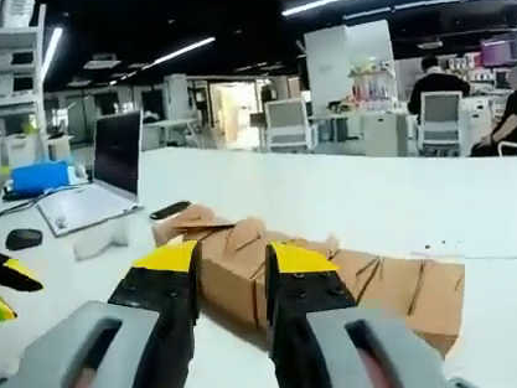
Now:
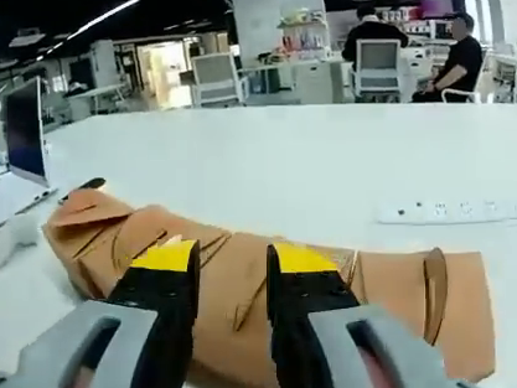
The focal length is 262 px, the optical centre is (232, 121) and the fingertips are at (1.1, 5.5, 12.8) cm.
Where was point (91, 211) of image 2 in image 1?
[199, 221]
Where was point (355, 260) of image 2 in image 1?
[375, 265]
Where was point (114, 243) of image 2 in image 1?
[227, 244]
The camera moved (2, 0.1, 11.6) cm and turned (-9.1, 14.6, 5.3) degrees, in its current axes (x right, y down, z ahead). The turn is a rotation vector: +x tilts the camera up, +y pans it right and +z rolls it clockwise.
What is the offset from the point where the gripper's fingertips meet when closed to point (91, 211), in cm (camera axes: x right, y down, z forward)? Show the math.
Match in image 1: (199, 221)
Lens distortion: too large to triangulate
Estimated depth ≈ 22.6 cm
Right of the camera ≈ -14.3 cm
Down from the camera ≈ 9.1 cm
Offset = (right, down, depth) - fingertips = (-14.3, 9.1, 22.6) - (1.1, 5.5, 12.8) = (-15.4, 3.6, 9.8) cm
If I closed now, would that point be between the fingertips? no
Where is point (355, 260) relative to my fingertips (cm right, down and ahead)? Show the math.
Match in image 1: (375, 265)
Lens distortion: too large to triangulate
Estimated depth ≈ 14.1 cm
Right of the camera ≈ 8.1 cm
Down from the camera ≈ 9.2 cm
Offset = (right, down, depth) - fingertips = (8.1, 9.2, 14.1) - (1.1, 5.5, 12.8) = (7.0, 3.7, 1.3) cm
If I closed now, would that point be between the fingertips? no
